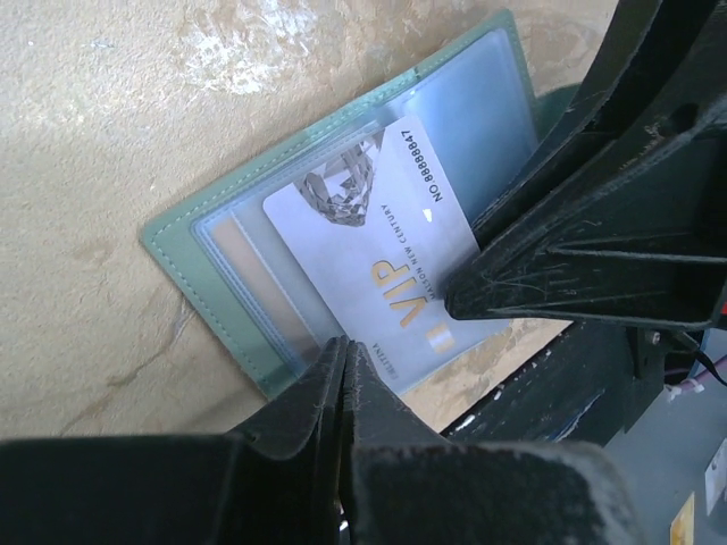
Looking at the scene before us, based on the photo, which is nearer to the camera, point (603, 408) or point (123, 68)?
point (123, 68)

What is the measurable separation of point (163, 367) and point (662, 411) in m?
0.41

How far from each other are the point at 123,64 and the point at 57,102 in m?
0.02

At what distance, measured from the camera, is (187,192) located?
0.13 m

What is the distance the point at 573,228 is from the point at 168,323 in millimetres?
124

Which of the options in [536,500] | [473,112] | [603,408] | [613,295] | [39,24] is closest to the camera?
[536,500]

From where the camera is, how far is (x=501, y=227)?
15.2cm

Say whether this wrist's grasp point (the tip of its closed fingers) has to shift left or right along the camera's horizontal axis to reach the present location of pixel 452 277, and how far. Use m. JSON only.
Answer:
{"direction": "right", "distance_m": 0.036}

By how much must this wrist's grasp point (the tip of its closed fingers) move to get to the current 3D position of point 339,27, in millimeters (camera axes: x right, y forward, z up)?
(-3, 2, 109)

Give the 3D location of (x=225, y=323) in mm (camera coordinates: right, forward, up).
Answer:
(-47, 143, -15)

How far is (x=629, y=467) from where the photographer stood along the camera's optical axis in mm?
362

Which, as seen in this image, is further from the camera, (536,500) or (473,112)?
(473,112)

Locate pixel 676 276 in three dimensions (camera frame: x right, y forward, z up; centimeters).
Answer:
(9.6, 13.8, 0.0)

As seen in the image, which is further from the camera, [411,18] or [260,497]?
[411,18]

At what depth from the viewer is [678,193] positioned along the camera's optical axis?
0.12 m

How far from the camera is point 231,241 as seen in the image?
0.14 meters

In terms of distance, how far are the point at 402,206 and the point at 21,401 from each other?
0.392 ft

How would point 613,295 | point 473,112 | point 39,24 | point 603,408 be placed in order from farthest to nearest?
point 603,408 > point 473,112 > point 613,295 > point 39,24

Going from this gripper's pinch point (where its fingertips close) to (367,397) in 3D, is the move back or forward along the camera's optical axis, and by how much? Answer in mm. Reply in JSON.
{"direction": "back", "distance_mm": 55}

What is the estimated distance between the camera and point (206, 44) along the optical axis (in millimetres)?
127

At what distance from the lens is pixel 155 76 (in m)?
0.12

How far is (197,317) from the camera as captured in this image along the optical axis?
0.14 metres

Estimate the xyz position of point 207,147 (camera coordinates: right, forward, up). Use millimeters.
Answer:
(-49, 133, 39)

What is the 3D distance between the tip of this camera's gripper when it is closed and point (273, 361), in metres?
0.03

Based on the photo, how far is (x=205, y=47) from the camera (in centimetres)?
12.7

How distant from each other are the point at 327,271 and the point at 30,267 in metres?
0.08

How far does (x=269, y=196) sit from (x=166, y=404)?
0.243ft
